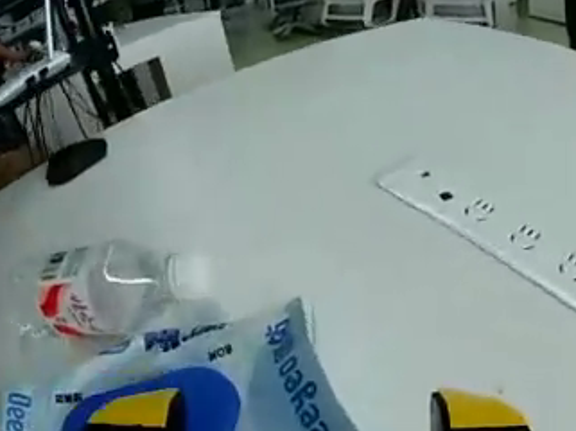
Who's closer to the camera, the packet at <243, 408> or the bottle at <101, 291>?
The packet
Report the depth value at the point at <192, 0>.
180.0 inches
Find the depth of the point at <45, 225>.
14.9 inches
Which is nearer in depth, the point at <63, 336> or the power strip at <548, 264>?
The power strip at <548, 264>
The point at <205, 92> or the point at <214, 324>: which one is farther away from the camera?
The point at <205, 92>
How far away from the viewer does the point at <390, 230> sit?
10.4 inches
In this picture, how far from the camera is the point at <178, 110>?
22.4 inches
